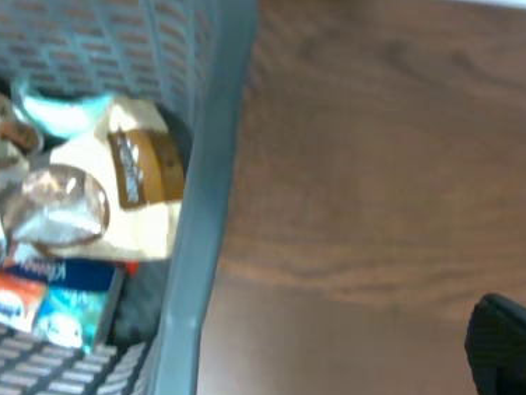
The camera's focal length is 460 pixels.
Could you estimate how far the basket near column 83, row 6 is from the camera (cm)?
30.9
How far is the basket displaced sideways from the gripper fingers (cm)? Positive means right.
-9.8
